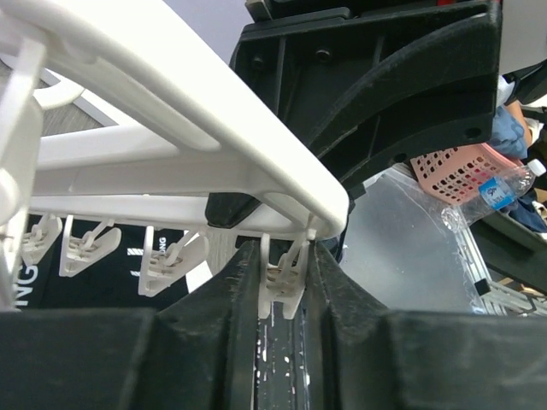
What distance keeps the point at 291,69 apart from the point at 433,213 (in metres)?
0.786

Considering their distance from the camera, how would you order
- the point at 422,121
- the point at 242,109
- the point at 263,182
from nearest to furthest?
the point at 242,109, the point at 263,182, the point at 422,121

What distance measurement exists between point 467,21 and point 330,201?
2.80 inches

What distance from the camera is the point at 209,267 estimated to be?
0.427 m

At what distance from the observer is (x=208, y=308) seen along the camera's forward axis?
0.080 meters

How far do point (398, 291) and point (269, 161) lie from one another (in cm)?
57.8

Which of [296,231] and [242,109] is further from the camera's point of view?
[296,231]

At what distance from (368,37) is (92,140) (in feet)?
0.326

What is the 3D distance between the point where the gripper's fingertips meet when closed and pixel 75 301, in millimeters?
255

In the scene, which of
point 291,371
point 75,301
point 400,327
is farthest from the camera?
point 291,371

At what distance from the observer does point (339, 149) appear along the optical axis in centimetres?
16.3

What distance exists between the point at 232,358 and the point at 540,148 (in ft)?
16.000

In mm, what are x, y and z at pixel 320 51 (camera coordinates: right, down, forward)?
(18, -59, 142)

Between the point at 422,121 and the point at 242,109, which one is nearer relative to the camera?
the point at 242,109

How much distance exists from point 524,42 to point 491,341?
0.152 meters

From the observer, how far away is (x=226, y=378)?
0.064m

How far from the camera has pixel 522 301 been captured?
0.871 m

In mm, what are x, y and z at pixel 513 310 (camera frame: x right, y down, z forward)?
(542, 239, 809)

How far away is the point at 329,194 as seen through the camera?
102mm

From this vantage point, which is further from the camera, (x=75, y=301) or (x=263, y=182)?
(x=75, y=301)

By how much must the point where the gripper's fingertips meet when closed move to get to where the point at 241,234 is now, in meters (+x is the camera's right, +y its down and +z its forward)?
(-0.015, -0.007, 0.005)

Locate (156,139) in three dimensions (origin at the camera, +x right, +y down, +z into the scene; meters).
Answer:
(-0.028, -0.016, 0.089)

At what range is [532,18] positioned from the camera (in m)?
0.135

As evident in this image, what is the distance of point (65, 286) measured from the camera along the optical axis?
0.326m

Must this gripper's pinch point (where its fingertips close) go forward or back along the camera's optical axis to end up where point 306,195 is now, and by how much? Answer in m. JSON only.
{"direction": "back", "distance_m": 0.055}

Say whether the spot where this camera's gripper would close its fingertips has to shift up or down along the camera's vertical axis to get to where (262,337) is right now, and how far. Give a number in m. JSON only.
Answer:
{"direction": "down", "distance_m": 0.129}

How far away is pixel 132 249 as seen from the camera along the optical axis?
38.2cm
